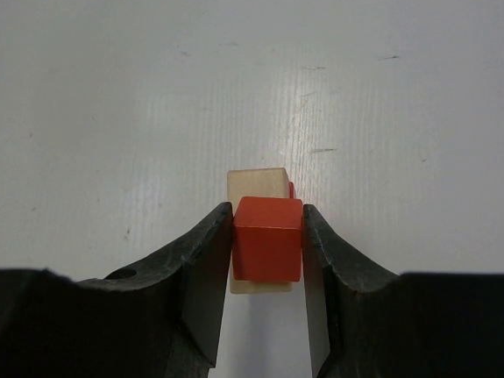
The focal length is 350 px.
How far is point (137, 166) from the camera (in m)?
0.253
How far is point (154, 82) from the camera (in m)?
0.265
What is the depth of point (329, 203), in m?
0.237
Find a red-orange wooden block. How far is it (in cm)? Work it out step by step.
Location: (267, 223)
Edges: (266, 281), (268, 198)
Size in the image = √((268 − 266)² + (281 − 198)²) = 83 px
Actual size ≈ 3.6 cm
Depth = focal length × actual size / size in the image = 350 × 3.6 / 83 = 15.2 cm
